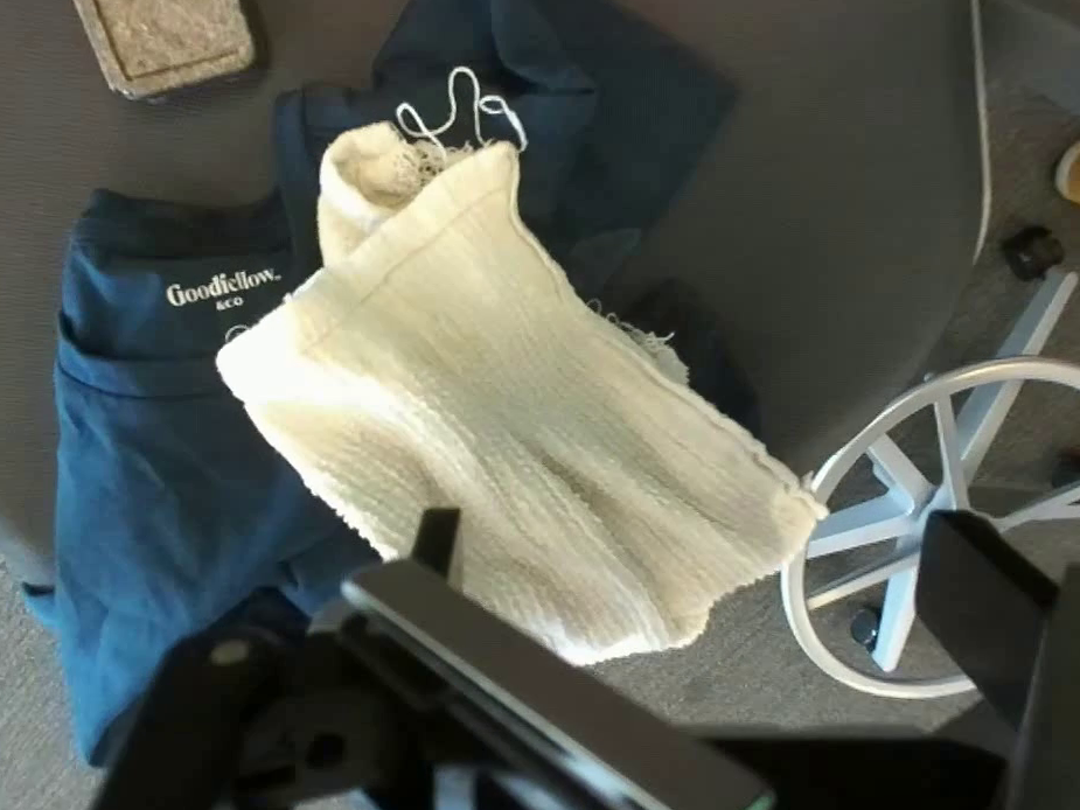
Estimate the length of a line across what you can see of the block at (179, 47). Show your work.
Physical size ≈ 5.1 cm
Opposite edges: (92, 47), (257, 47)
Size in the image = 257 - 92 = 165 px
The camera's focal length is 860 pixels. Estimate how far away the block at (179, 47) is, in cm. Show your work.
Distance from the camera = focal length * physical size / size in the image = 860 * 5.1 / 165 = 26.6 cm
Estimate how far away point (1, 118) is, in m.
0.29
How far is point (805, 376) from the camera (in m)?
0.38
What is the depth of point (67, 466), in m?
0.31
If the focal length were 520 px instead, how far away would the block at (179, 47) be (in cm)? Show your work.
Distance from the camera = focal length * physical size / size in the image = 520 * 5.1 / 165 = 16.1 cm
